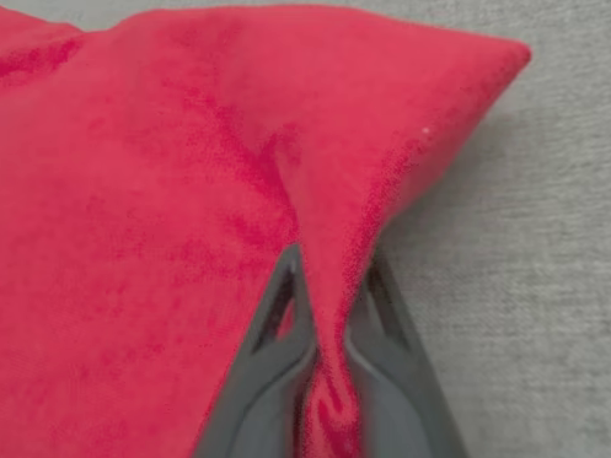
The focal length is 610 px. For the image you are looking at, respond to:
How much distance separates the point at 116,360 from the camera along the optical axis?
0.389ft

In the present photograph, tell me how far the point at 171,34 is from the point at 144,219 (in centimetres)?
4.9

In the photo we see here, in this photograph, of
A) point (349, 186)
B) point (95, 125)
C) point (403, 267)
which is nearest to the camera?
point (349, 186)

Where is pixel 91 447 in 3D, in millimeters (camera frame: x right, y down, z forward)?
(-38, 39, 110)

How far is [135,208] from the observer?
13.6cm

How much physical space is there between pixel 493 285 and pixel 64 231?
0.093 metres

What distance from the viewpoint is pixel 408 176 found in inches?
4.01

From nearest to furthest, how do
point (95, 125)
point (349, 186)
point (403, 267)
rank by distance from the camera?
1. point (349, 186)
2. point (403, 267)
3. point (95, 125)

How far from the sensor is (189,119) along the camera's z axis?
141mm

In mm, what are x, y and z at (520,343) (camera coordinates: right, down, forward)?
(37, 20, 105)

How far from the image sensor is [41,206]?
0.142 metres

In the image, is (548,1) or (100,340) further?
(548,1)

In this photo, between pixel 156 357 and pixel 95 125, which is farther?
pixel 95 125

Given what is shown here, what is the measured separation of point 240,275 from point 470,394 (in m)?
0.048

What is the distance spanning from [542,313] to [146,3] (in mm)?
195

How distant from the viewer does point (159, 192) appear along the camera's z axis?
0.446 feet

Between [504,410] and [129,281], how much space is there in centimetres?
7.7

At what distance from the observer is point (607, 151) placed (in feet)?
0.393

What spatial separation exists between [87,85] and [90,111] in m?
0.010

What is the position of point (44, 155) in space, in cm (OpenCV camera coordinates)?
(-6.4, -1.8, 15.0)

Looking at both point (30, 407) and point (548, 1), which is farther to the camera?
point (548, 1)

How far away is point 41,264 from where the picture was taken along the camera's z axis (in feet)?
0.443

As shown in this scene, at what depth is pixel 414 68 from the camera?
11.1 cm
